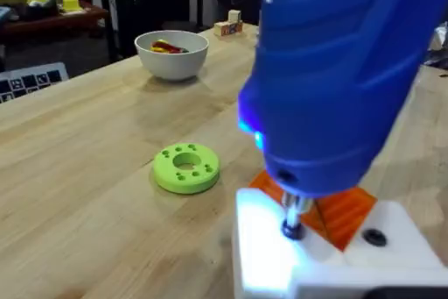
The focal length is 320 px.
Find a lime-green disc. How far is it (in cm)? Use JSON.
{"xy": [185, 162], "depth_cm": 44.2}
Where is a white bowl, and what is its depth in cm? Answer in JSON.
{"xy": [170, 66], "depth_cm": 61.3}
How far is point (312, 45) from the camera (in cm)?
9.1
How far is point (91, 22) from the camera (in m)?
1.449
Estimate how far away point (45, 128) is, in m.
0.505
